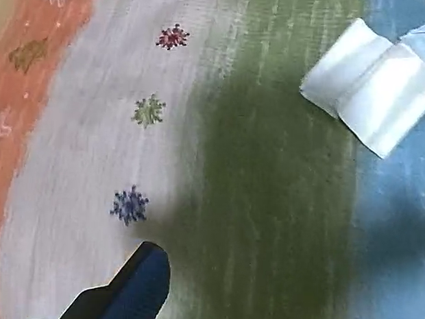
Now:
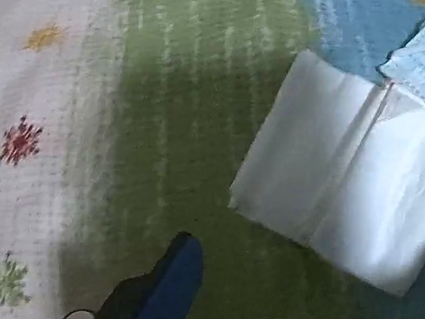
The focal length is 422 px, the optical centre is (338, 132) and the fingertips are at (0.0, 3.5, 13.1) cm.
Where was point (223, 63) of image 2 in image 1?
[309, 19]
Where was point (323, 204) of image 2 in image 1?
[348, 99]
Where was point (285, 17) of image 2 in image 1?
[351, 0]
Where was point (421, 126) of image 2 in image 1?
[411, 66]
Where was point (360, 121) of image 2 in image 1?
[379, 60]
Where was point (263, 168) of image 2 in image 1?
[320, 76]
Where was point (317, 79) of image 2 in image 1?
[361, 35]
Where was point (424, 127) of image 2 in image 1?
[413, 67]
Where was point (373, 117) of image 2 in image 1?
[386, 58]
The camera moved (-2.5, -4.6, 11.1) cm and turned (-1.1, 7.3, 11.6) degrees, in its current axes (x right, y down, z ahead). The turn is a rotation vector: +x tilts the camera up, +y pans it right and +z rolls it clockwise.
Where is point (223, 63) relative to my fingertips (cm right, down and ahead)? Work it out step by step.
Same point in image 1: (309, 19)
Lens distortion: small
Corrected for the turn = (309, 19) rotated by (1.1, -7.3, -11.6) degrees = (231, 22)
Shift in y = 22 - 63 = -41 px
Pixels from centre = 22 - 132 = -110 px
Depth = (focal length · move down - pixels from centre · move ahead) / shift = (422 · (-4.6) - (-110) · 11.1) / (-41) = (-1941.2 - (-1221)) / (-41) = -720.2 / (-41) = 17.6 cm
Right of the camera ≈ -5.0 cm
Down from the camera ≈ -3.0 cm
Offset = (right, down, depth) - fingertips = (-5.0, -3.0, 17.6) - (0.0, 3.5, 13.1) = (-5.0, -6.5, 4.5) cm
Is that point where the fingertips would close? no
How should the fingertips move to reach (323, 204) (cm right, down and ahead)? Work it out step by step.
Same point in image 1: (348, 99)
Lens distortion: small
Corrected for the turn = (348, 99) rotated by (1.1, -7.3, -11.6) degrees = (287, 95)
Shift in y = 95 - 204 = -109 px
Pixels from centre = 95 - 132 = -37 px
Depth = (focal length · move down - pixels from centre · move ahead) / shift = (422 · (-4.6) - (-37) · 11.1) / (-109) = (-1941.2 - (-410.7)) / (-109) = -1530.5 / (-109) = 14.0 cm
Right of the camera = (x - centre x) · depth / focal length = (323 - 338) · 14.0 / 422 = -0.5 cm
Down from the camera = (y - centre y) · depth / focal length = (204 - 132) · 14.0 / 422 = 2.4 cm
Offset = (right, down, depth) - fingertips = (-0.5, 2.4, 14.0) - (0.0, 3.5, 13.1) = (-0.5, -1.1, 0.9) cm
Is that point where the fingertips would close? maybe
